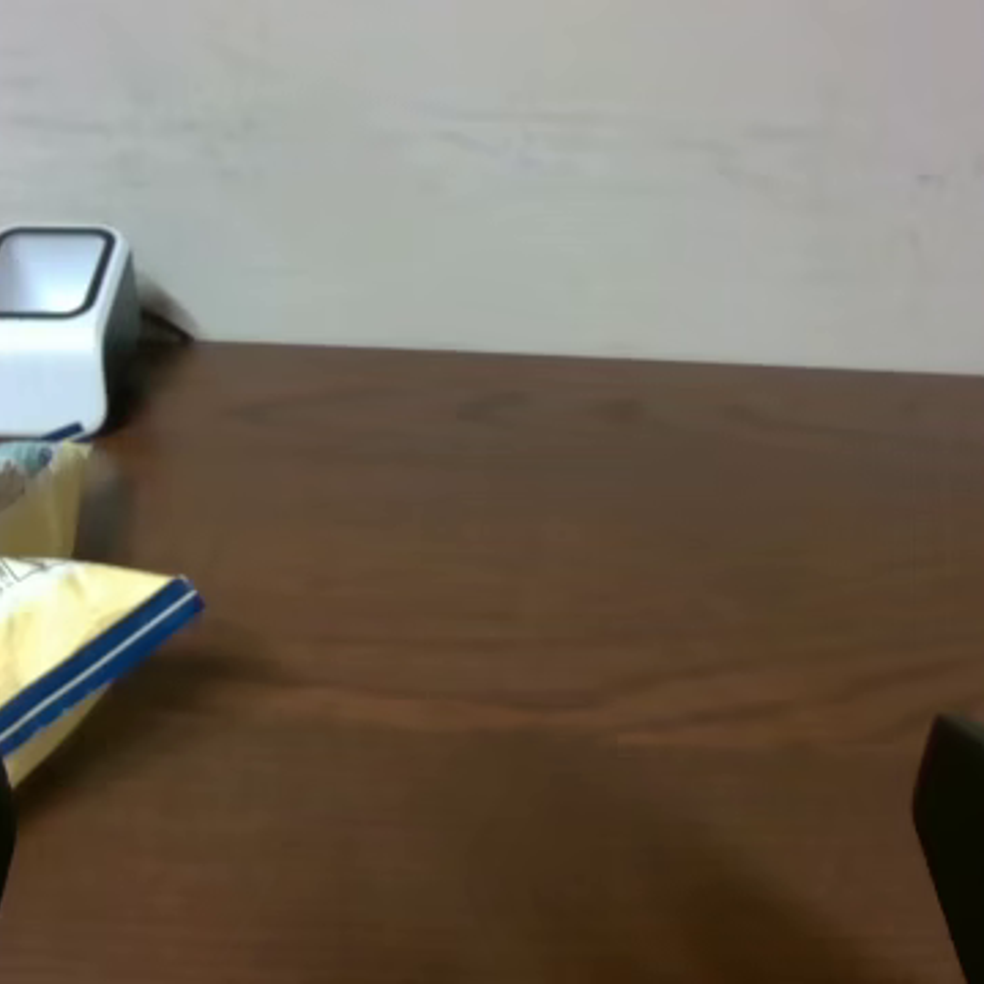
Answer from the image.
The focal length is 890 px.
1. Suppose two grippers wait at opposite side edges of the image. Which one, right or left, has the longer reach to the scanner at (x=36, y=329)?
right
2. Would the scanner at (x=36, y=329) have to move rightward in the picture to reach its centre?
yes
